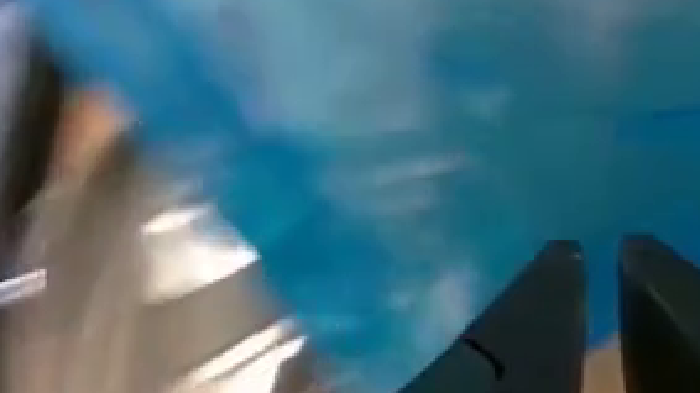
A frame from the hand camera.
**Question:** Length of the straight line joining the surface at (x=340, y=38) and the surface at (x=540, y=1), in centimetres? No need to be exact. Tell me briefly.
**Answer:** About 4 cm.

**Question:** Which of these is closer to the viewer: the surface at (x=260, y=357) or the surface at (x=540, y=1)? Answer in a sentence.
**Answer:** The nearer one is the surface at (x=540, y=1).

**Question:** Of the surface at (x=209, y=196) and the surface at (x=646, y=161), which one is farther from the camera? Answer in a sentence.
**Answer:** The farther one is the surface at (x=209, y=196).

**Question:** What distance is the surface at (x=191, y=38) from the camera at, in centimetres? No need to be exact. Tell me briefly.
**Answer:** About 16 cm from the camera.

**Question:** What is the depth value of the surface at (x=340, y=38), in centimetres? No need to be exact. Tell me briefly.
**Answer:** About 15 cm.

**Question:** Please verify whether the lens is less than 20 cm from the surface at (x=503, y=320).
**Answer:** yes

